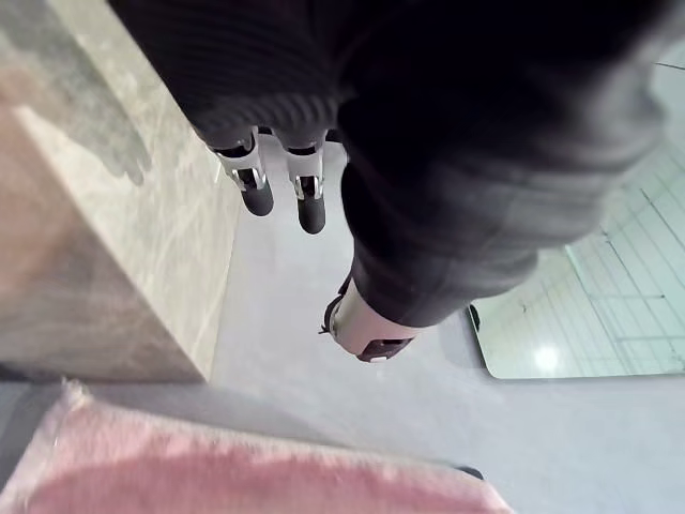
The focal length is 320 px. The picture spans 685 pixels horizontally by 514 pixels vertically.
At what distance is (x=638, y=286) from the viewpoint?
449mm

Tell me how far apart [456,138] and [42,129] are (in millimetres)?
129

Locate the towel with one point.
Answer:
(213, 471)

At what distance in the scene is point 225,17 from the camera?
0.07 m

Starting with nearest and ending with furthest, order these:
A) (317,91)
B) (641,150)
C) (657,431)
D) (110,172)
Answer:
(641,150), (317,91), (110,172), (657,431)

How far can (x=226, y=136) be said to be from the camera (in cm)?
11.3

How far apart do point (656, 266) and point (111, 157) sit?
2.101ft

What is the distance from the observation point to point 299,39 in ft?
0.23

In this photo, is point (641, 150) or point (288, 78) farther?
point (288, 78)

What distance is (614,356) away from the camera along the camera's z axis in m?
0.40

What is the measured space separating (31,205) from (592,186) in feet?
0.57

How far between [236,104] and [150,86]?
0.365ft

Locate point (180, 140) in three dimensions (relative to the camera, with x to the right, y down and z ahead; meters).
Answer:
(-0.116, -0.085, 0.219)

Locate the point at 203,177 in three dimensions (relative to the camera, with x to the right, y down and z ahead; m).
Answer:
(-0.127, -0.077, 0.278)

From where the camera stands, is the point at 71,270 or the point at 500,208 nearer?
the point at 500,208

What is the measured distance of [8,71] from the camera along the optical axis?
0.09 m

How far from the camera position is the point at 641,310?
1.414ft

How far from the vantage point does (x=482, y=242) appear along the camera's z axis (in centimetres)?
7.1
